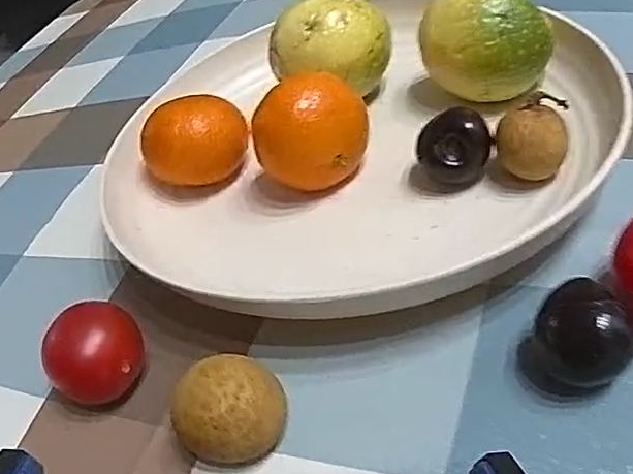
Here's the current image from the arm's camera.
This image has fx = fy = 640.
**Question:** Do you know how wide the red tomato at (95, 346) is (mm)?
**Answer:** Side to side, the width of the red tomato at (95, 346) is about 31 mm.

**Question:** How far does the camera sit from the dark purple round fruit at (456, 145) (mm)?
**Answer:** From where the picture was taken, the dark purple round fruit at (456, 145) is about 190 mm away.

